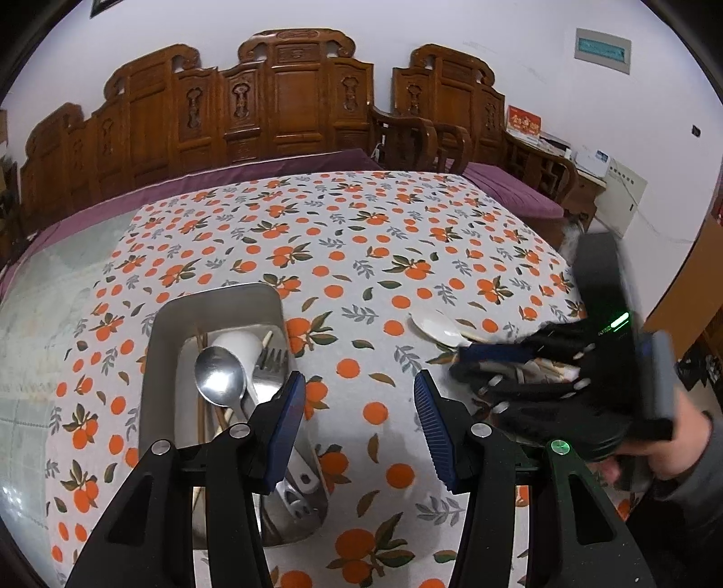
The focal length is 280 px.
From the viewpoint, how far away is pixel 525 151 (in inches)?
43.95

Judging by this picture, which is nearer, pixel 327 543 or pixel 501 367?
pixel 327 543

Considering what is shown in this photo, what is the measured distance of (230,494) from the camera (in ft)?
0.17

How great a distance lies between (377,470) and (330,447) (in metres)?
0.04

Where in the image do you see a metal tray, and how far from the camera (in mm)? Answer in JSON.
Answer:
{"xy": [217, 303], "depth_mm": 237}

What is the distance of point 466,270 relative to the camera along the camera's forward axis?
367 mm

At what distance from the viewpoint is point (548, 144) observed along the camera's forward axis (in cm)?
121.8

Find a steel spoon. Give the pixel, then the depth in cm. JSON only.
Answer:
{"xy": [220, 376], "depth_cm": 19.8}

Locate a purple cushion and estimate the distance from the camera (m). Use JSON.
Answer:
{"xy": [511, 195], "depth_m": 0.884}

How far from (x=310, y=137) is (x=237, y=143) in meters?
0.32

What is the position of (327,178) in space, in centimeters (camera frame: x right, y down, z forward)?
(-7.5, -28.8, 57.2)

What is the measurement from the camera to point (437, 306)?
1.024ft

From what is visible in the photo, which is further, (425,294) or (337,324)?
(425,294)

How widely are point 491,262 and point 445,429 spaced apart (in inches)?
14.61

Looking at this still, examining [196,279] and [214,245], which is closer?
[196,279]

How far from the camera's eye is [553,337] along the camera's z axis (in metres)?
0.18

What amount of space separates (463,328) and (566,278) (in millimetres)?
279

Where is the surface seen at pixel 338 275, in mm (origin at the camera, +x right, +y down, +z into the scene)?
(-27, -40, 337)

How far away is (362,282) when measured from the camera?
1.084ft

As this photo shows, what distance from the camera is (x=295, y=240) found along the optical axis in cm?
38.4
